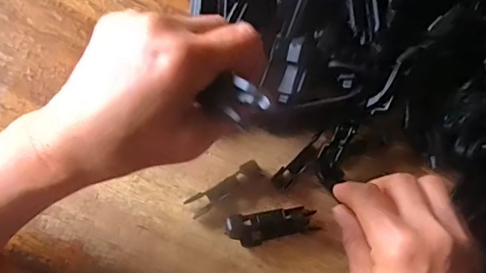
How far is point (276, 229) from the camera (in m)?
0.316
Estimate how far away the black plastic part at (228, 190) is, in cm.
32.5
